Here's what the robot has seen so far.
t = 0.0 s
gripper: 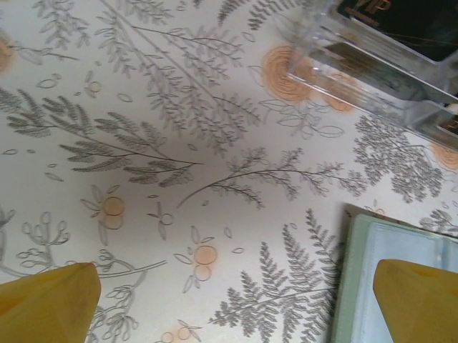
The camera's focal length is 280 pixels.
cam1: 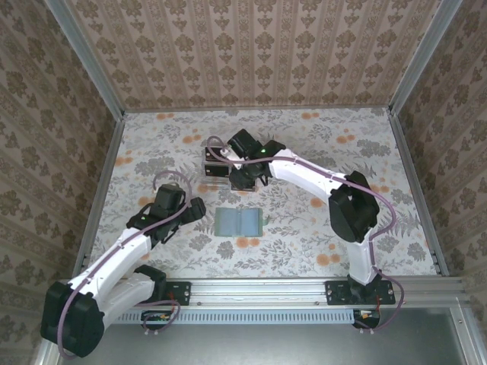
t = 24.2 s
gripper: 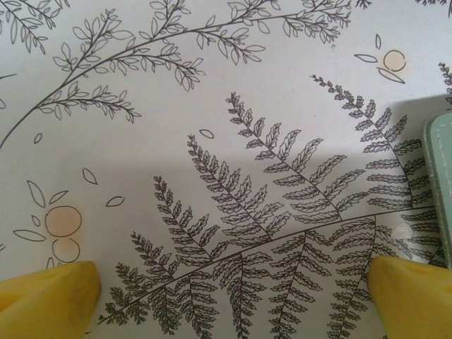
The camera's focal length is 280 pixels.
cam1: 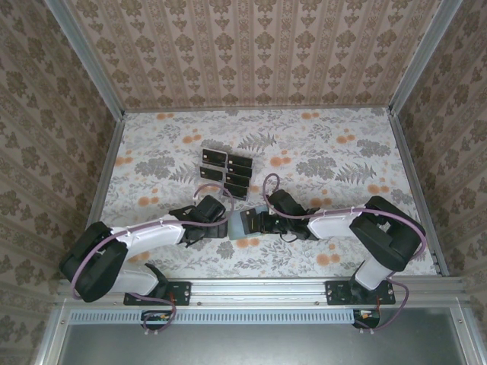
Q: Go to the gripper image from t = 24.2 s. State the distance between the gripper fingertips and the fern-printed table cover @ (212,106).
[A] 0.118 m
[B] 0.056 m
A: B
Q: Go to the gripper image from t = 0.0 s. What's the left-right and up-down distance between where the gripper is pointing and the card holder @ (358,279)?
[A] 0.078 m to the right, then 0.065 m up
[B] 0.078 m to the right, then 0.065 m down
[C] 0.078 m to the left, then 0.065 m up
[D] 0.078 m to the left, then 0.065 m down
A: B
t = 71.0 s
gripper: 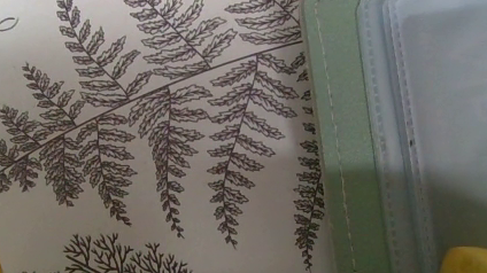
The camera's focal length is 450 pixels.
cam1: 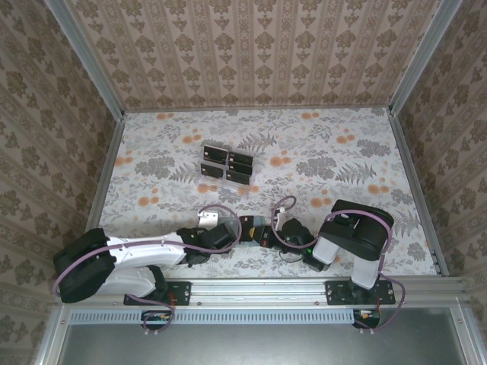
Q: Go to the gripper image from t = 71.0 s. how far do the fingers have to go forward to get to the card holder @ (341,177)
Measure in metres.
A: 0.013 m.
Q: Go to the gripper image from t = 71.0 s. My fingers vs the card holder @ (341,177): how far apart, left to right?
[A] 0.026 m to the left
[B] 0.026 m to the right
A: B
